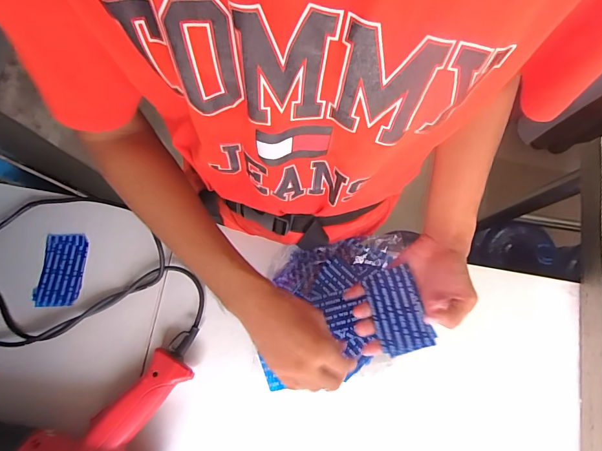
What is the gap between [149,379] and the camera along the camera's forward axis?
454 millimetres

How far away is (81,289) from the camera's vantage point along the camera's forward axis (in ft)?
1.661

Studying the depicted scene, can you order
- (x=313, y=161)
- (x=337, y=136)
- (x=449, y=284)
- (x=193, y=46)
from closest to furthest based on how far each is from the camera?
(x=193, y=46), (x=337, y=136), (x=313, y=161), (x=449, y=284)

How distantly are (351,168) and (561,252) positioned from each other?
1.081m

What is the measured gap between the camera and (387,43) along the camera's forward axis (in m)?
0.195

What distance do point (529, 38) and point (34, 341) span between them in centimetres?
61.3

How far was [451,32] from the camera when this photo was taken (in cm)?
19.1

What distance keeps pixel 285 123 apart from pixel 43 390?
18.82 inches

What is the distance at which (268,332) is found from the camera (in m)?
0.369

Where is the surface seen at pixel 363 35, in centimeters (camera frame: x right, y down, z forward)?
(3.3, -10.1, 19.1)

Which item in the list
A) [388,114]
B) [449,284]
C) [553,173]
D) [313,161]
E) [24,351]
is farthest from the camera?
[553,173]

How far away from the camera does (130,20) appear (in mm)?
204

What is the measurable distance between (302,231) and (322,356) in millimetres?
138

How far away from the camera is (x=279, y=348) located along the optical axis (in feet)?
1.210

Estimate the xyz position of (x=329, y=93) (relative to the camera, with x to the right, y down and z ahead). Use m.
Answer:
(0.019, -0.087, 0.237)

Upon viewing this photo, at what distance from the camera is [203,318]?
1.628 ft

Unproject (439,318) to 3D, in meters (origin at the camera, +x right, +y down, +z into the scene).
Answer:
(0.146, 0.099, 0.381)

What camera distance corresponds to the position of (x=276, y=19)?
0.624 feet

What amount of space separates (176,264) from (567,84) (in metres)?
0.481

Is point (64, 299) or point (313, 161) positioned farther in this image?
point (64, 299)

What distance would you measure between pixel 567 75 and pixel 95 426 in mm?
598

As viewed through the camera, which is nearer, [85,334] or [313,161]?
[313,161]

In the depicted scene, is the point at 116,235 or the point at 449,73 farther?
the point at 116,235
